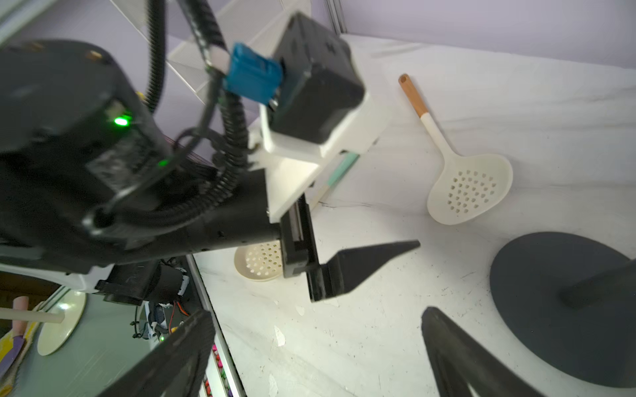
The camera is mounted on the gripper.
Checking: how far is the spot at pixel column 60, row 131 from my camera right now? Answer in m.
0.068 m, roughly.
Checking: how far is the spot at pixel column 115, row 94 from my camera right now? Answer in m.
0.078 m, roughly.
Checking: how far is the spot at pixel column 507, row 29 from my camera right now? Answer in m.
0.420 m, roughly.
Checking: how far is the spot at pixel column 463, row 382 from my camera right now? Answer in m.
0.075 m, roughly.
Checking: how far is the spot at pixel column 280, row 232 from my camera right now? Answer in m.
0.150 m, roughly.
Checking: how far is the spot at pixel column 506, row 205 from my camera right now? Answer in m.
0.305 m, roughly.
